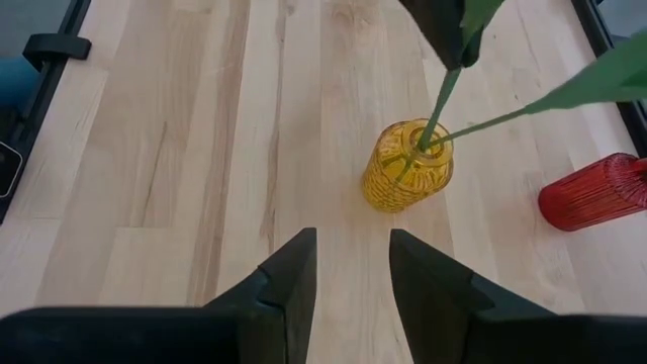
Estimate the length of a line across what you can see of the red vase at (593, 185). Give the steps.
Actual size ≈ 6.0 cm
Endpoints: (588, 166), (604, 221)
Size in pixels = √((604 − 588)² + (221 − 166)²) = 57 px
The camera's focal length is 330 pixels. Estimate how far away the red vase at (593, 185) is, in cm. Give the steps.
Distance from the camera = focal length × actual size / size in pixels = 330 × 6.0 / 57 = 34.7 cm
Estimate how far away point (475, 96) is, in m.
0.436
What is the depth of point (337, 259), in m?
0.319
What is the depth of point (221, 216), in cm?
31.5
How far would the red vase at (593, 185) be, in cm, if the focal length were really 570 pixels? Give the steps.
Distance from the camera = focal length × actual size / size in pixels = 570 × 6.0 / 57 = 60.0 cm
